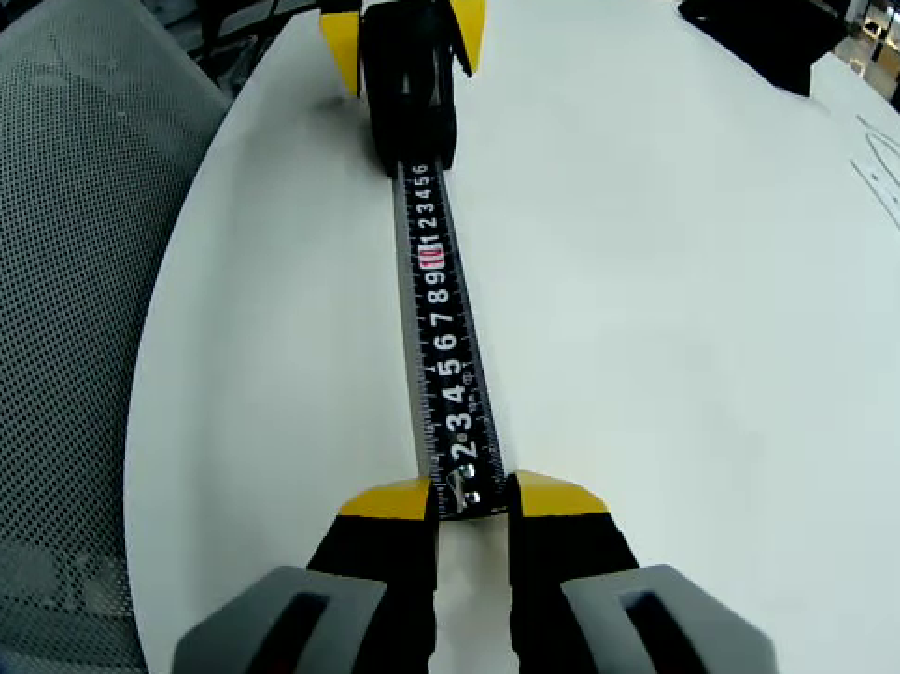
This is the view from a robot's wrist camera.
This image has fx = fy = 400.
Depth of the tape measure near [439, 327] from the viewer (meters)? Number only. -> 0.147
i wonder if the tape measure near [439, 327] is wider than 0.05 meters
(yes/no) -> No.
